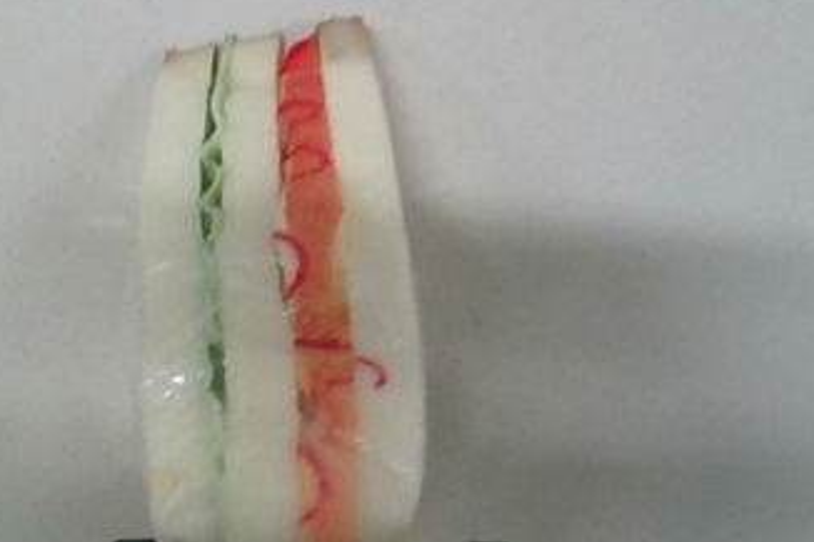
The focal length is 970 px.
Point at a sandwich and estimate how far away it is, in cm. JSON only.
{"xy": [285, 388], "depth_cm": 15.7}
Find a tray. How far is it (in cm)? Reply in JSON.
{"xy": [782, 116], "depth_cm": 22.7}
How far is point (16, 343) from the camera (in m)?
0.233
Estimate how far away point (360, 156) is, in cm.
17.6
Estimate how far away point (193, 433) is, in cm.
15.5
